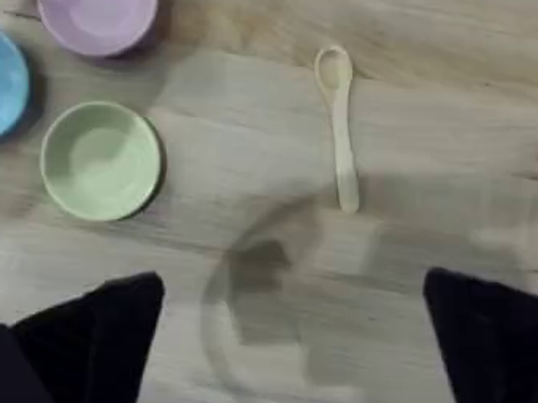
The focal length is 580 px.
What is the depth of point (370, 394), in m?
0.397
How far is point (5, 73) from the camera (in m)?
0.387
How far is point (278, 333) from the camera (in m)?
0.396
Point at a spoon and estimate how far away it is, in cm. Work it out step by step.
Pixel: (338, 124)
Endpoints: (332, 43), (340, 208)
Apparent span = √((340 − 332)² + (208 − 43)²) = 165 px
True span ≈ 10.9 cm
Depth = focal length × true span ÷ apparent span = 580 × 10.9 ÷ 165 = 38.3 cm
